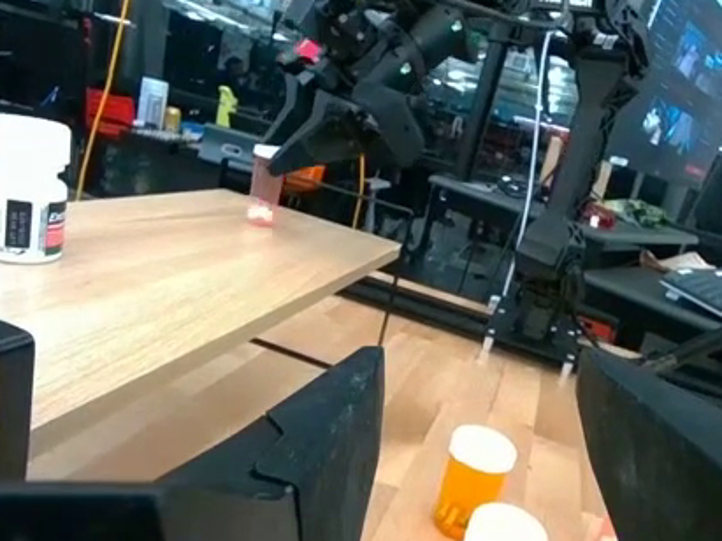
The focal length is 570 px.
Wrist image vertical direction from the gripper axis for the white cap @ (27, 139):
up
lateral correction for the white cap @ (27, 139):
left
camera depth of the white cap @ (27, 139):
10.3 inches
